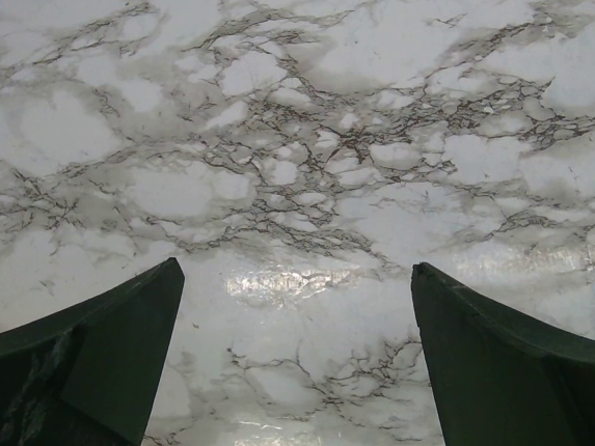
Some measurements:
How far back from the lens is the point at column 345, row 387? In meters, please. About 0.293 meters.
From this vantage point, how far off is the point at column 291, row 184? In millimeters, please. About 331 millimeters.
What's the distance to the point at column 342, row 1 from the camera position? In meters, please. About 0.358 meters.
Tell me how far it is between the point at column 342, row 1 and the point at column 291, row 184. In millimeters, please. About 174 millimeters.
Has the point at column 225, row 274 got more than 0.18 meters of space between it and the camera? Yes.
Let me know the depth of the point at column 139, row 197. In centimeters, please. About 35.1 centimeters.
